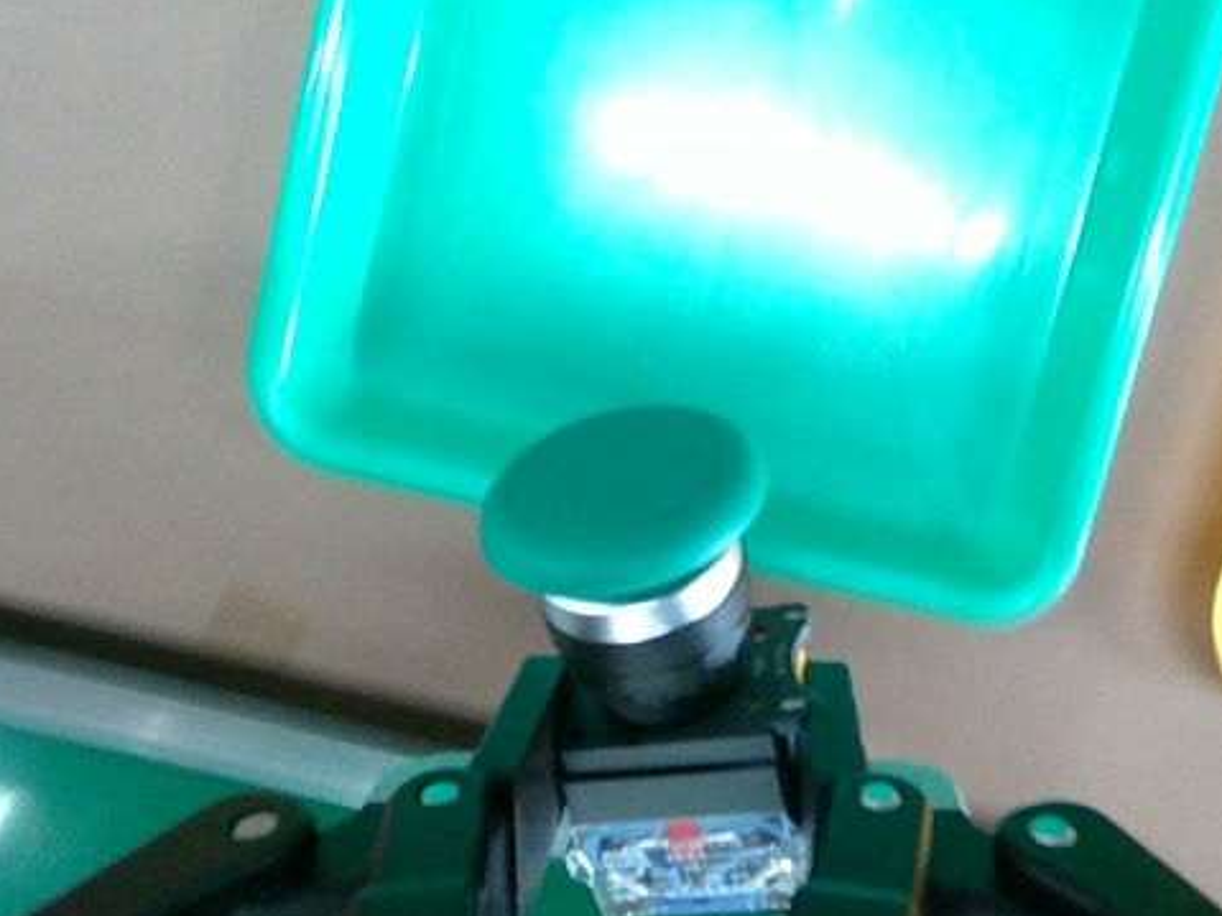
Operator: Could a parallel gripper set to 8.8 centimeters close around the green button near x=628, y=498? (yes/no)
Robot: yes
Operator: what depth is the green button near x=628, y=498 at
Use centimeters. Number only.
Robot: 13.6
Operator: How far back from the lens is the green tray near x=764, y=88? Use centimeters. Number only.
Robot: 30.0
